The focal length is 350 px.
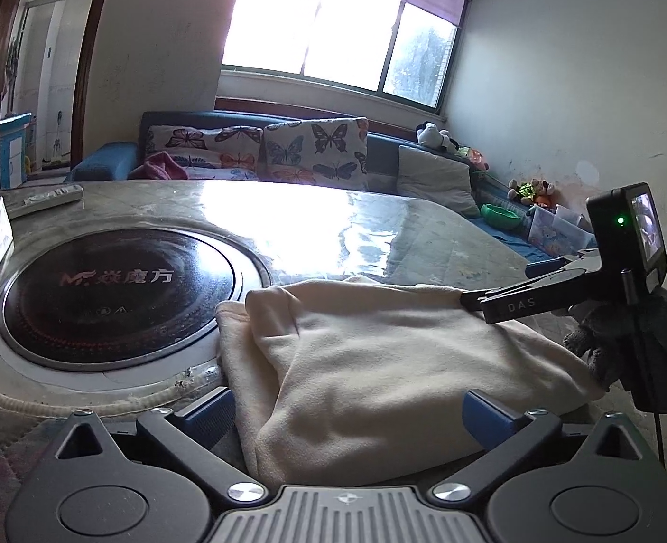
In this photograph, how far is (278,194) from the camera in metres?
0.572

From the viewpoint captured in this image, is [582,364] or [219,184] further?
[219,184]

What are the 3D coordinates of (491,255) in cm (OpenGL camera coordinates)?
(25.4, 2.9, -53.1)

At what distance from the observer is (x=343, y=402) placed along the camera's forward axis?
165mm

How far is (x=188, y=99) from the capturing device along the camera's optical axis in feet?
5.522

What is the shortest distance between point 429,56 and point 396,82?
0.450 metres

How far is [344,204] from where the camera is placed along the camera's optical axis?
0.595 metres

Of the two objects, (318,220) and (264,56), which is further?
(264,56)

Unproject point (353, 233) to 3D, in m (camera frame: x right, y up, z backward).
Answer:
(0.027, 0.051, -0.471)

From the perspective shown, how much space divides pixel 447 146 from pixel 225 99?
156.1 cm

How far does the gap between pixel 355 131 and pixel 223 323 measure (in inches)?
75.96

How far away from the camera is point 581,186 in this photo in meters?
1.843

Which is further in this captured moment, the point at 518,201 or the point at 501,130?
the point at 501,130

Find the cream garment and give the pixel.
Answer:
(395, 366)

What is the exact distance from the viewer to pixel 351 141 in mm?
1950

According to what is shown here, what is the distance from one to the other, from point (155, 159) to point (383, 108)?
2021 millimetres

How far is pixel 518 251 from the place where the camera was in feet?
5.676

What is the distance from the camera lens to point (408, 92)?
288.3 centimetres

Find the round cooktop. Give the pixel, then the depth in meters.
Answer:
(120,294), 0.255 meters
